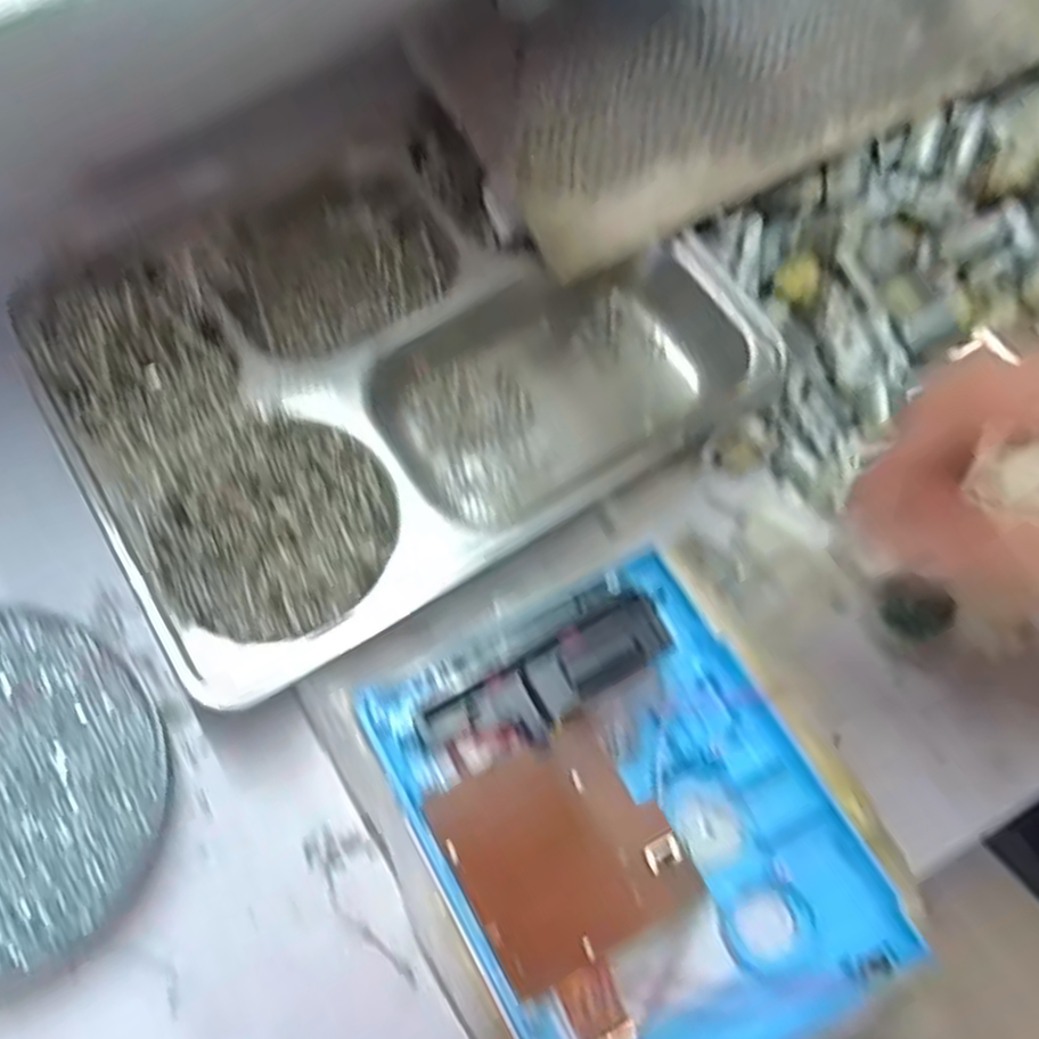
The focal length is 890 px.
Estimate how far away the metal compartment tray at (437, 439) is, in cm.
38.8
